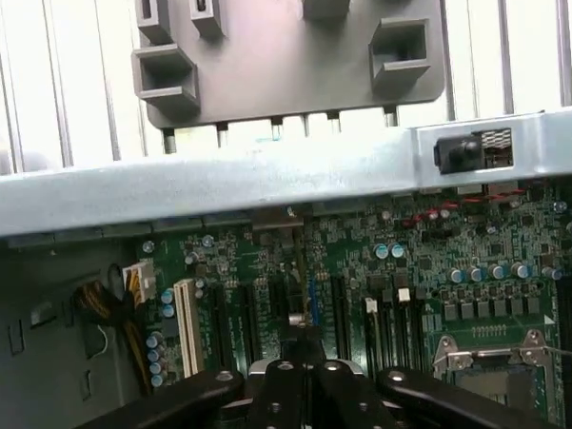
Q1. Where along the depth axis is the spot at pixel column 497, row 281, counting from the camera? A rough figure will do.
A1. 24 cm.

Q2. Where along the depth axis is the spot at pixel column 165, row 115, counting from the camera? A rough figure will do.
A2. 27 cm.

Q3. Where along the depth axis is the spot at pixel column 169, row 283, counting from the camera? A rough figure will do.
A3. 25 cm.

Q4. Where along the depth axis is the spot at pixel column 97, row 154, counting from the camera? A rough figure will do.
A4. 27 cm.

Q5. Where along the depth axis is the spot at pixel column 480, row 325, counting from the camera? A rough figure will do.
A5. 24 cm.

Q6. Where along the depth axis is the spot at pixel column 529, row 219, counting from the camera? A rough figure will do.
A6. 24 cm.

